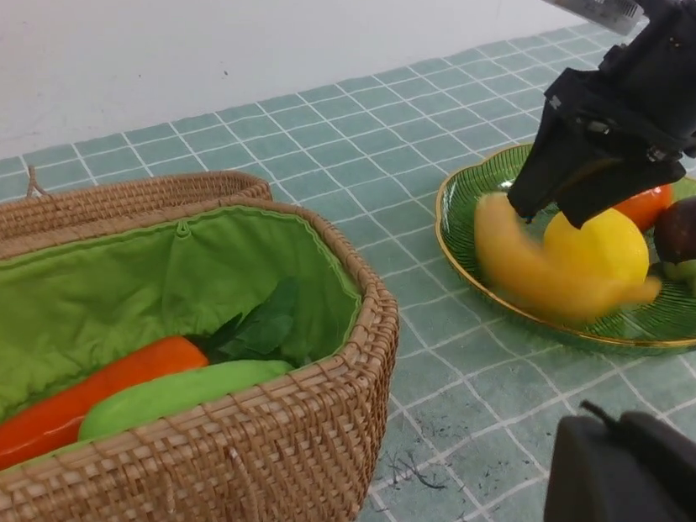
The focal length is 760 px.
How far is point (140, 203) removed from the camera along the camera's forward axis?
0.553m

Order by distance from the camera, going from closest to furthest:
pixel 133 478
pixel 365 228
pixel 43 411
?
pixel 133 478 < pixel 43 411 < pixel 365 228

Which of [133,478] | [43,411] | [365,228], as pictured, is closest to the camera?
[133,478]

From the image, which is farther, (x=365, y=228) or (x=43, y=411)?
(x=365, y=228)

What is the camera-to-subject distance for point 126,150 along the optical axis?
30.07 inches

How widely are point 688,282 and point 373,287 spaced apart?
29.5 cm

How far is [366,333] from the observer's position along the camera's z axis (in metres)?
0.363

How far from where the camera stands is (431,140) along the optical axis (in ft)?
2.641

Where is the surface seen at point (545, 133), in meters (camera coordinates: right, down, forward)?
(0.114, -0.074, 0.447)

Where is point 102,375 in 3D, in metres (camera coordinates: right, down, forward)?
(-0.140, 0.065, 0.427)

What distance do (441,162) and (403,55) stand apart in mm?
232

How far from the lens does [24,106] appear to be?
2.316 ft

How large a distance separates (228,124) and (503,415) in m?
0.465

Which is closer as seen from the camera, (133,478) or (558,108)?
(133,478)

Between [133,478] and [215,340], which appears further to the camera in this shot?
[215,340]

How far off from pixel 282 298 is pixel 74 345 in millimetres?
128

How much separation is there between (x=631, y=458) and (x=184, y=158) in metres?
0.697

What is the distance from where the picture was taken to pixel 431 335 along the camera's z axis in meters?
0.558

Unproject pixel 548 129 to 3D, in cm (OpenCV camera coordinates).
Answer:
(11.5, -7.6, 44.5)

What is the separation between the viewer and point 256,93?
853 mm

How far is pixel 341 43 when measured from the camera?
0.868 meters

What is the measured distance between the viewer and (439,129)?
0.826 meters

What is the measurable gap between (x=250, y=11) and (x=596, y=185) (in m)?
0.461
